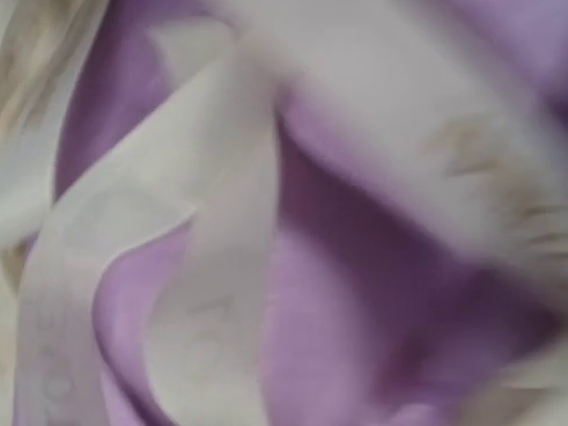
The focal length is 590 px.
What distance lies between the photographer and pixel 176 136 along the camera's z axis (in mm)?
181

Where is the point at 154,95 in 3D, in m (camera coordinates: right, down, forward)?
(-0.041, -0.038, 0.185)

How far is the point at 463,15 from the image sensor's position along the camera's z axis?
15.1 cm

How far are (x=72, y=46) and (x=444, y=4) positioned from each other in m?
0.121

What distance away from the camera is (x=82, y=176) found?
0.629ft

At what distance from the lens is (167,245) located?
0.628 ft

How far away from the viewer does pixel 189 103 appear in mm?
177

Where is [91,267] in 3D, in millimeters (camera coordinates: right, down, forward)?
(-66, 19, 197)

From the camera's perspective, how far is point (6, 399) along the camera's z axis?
0.228m

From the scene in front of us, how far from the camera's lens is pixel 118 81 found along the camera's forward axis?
0.189 m

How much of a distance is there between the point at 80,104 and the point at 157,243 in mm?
53

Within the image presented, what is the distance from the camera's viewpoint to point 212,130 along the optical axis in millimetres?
177

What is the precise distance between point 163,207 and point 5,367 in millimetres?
107

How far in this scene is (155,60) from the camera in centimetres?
18.3

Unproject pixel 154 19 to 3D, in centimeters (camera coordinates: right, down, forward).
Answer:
(-4.1, -6.1, 17.9)
